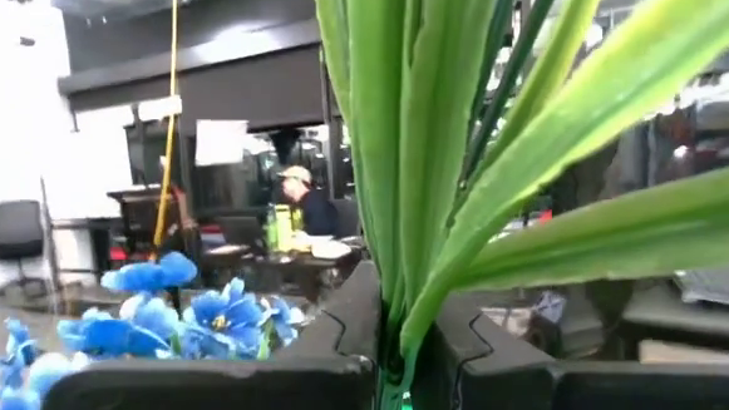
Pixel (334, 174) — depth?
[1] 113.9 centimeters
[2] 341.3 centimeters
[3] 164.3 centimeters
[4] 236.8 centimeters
2
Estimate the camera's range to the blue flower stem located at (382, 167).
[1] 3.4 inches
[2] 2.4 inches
1
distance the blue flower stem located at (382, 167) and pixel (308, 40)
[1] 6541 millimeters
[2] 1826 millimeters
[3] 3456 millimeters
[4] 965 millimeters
3
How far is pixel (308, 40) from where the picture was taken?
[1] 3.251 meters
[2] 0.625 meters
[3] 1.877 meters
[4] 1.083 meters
1
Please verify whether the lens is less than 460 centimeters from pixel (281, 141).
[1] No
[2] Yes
2
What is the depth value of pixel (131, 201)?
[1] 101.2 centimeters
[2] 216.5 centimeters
2
